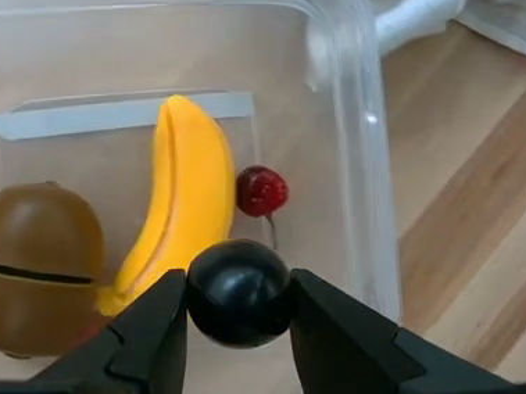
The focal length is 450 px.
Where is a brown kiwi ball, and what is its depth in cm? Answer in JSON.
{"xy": [32, 244], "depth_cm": 16.1}
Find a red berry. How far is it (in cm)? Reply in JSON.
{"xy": [261, 197], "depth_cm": 19.9}
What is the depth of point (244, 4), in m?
0.22
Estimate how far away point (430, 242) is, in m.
0.23
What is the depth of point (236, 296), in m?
0.10
